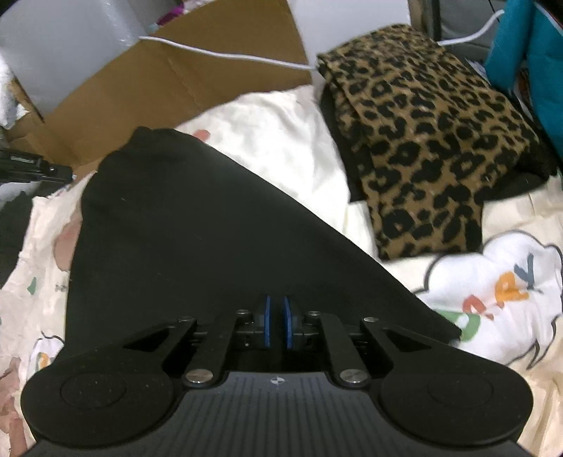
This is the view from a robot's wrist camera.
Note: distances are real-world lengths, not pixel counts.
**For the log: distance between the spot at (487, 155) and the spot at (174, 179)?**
approximately 0.342 m

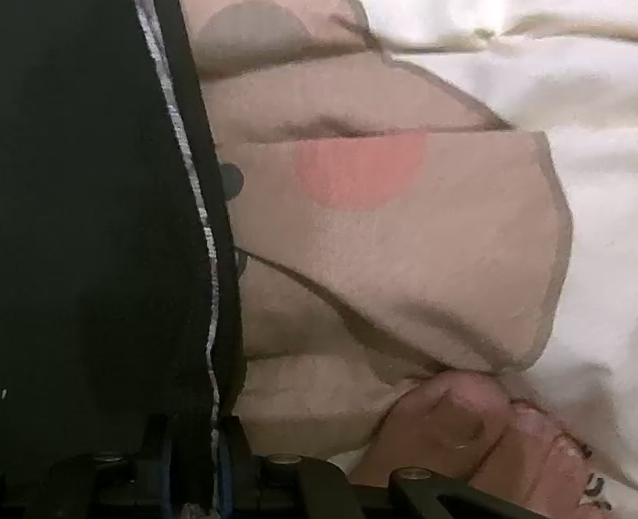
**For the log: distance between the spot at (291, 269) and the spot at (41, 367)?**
approximately 0.080 m

